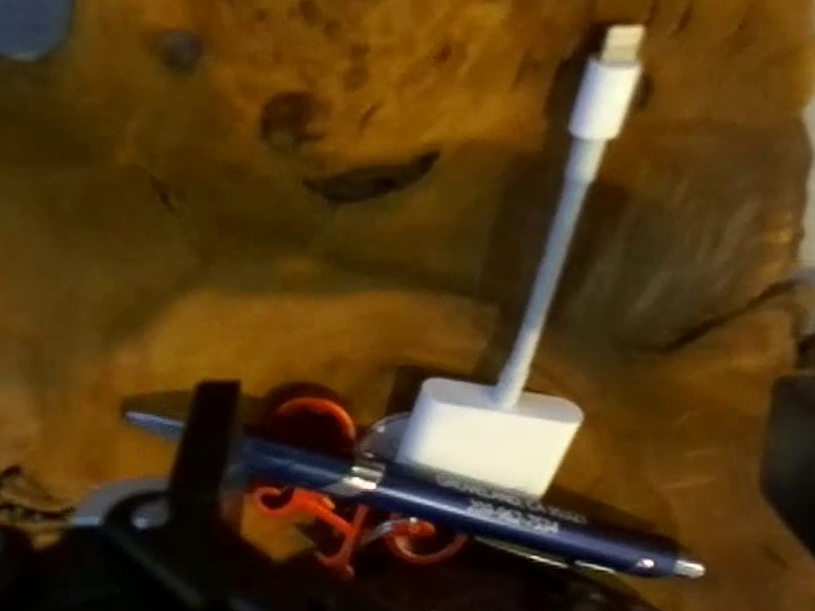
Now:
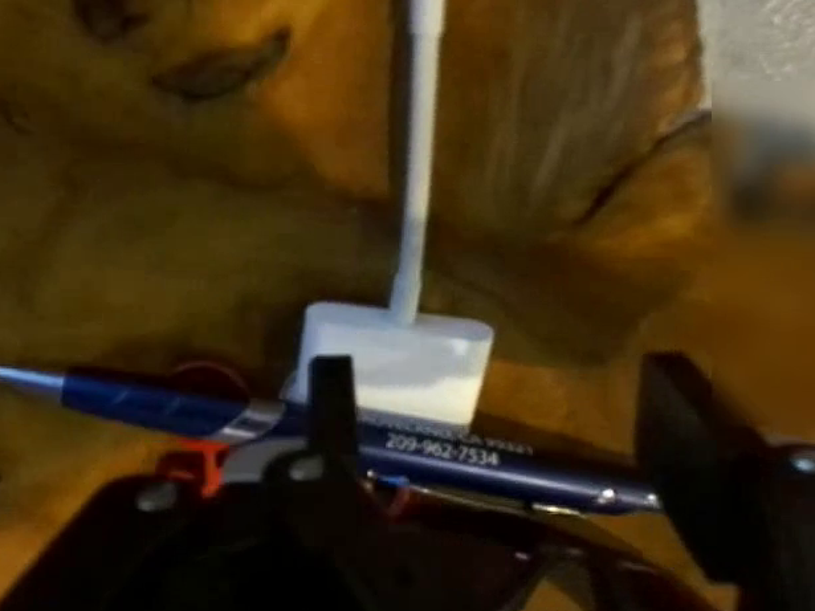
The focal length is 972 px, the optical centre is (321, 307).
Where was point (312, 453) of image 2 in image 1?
on the gripper
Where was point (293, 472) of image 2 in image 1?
on the gripper
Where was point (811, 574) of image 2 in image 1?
on the gripper
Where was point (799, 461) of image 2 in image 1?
on the gripper
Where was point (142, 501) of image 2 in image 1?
on the gripper
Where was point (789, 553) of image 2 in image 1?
on the gripper
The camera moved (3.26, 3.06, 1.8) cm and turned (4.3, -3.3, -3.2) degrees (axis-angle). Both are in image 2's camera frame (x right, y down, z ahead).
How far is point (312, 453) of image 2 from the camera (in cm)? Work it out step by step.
In image 1: it moves with the camera, so can't triangulate
Estimated depth ≈ 12.7 cm
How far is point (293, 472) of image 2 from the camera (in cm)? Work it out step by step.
In image 1: it moves with the camera, so can't triangulate
Estimated depth ≈ 12.3 cm
